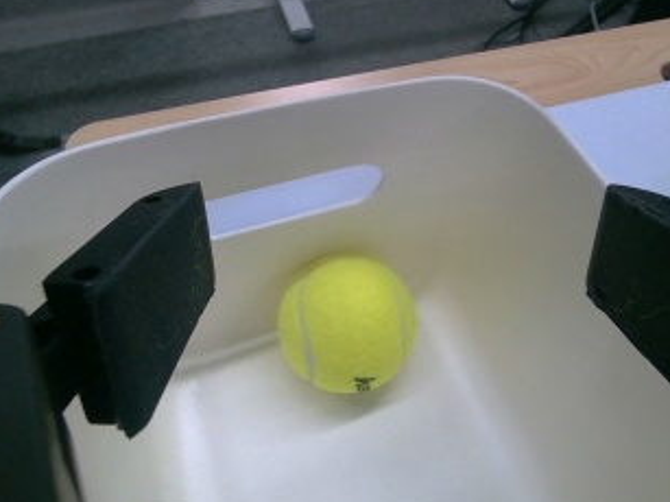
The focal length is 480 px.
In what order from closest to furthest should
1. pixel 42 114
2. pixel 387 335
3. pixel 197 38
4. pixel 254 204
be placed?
1. pixel 387 335
2. pixel 254 204
3. pixel 42 114
4. pixel 197 38

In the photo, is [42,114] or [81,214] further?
[42,114]

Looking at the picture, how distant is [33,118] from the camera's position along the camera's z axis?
50.11 inches

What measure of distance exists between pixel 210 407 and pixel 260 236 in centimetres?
9.8

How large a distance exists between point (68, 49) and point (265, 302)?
1497 mm

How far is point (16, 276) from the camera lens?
14.4cm

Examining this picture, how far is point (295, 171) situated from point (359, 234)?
0.056 metres

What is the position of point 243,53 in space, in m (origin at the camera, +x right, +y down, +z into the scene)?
(-0.268, -0.584, 1.420)

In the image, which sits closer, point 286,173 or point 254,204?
point 286,173

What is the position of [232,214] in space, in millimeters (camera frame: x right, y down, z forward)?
(-63, -22, 299)

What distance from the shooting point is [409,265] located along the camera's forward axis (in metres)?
0.258

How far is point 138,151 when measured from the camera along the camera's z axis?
15.3cm

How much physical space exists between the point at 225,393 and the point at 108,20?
5.164ft

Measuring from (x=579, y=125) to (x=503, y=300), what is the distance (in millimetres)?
222

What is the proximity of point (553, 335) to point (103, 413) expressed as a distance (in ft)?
0.583

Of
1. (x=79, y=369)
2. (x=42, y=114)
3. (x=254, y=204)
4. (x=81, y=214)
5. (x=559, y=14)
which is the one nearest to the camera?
(x=79, y=369)

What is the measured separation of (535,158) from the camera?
168 mm

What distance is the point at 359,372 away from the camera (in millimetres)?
208

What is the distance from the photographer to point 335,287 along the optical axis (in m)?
0.210

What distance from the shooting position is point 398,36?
4.894 ft

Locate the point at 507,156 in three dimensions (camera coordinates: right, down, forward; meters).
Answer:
(0.067, -0.037, 0.179)

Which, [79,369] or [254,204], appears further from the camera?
[254,204]

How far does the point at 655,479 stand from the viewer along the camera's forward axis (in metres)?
0.163
